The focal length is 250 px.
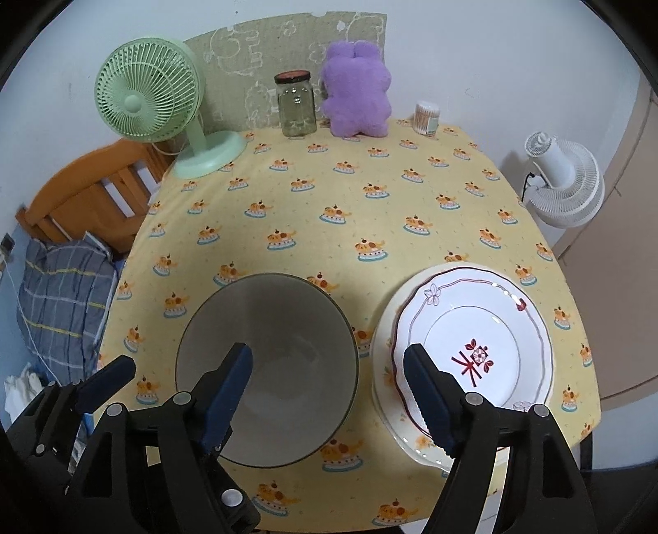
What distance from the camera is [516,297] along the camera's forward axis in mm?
212

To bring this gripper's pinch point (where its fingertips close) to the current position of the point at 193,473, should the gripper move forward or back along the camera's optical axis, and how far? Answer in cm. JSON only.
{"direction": "back", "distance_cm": 8.5}

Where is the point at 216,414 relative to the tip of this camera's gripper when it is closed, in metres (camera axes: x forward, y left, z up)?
(-0.056, 0.039, -0.010)

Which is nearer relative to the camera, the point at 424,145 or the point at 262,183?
the point at 262,183

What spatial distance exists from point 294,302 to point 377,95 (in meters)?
0.449

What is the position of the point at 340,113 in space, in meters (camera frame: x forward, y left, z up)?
(0.417, -0.026, 0.329)

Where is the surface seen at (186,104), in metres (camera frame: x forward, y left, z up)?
(0.282, 0.224, 0.282)

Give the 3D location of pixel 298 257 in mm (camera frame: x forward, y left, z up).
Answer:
(311, 36, 30)

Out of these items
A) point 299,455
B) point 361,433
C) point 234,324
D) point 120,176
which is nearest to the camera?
point 299,455

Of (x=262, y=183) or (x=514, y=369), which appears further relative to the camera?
(x=262, y=183)

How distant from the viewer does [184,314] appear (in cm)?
27.8

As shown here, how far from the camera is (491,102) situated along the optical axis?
443 millimetres

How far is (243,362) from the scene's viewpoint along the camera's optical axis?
4.00 inches

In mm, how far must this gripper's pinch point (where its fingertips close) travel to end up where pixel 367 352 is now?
129

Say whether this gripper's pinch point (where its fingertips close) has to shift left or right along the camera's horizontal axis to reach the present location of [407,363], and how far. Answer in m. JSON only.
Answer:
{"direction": "right", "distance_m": 0.036}

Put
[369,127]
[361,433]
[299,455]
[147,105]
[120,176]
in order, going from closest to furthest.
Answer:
[299,455] → [361,433] → [147,105] → [369,127] → [120,176]

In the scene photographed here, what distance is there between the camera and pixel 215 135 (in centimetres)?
47.8

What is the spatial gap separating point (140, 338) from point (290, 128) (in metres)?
0.471

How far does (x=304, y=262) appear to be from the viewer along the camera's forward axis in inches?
12.06

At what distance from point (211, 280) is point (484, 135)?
772 millimetres

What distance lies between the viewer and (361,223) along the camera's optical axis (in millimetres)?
335

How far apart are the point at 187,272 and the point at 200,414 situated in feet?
0.954

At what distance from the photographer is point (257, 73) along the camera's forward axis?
39.9 cm

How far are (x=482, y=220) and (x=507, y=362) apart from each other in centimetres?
22.9

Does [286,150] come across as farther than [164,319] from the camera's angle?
Yes

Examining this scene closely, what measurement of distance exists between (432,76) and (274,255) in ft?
1.834

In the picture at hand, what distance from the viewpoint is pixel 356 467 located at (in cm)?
18.8
